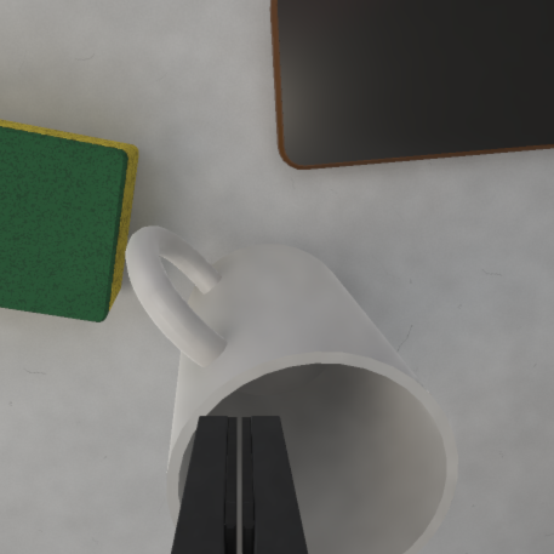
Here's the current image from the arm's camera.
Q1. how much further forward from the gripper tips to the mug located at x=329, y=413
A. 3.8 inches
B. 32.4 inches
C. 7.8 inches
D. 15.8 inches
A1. A. 3.8 inches

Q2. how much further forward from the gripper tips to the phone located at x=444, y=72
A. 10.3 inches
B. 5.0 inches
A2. B. 5.0 inches

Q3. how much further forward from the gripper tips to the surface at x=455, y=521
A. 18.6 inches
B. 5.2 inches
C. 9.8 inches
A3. B. 5.2 inches

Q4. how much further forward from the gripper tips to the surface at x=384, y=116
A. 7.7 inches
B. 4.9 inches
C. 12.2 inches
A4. B. 4.9 inches

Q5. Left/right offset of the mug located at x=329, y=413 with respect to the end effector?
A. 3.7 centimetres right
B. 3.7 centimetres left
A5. A. 3.7 centimetres right

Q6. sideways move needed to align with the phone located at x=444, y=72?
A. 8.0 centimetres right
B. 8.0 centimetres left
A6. A. 8.0 centimetres right

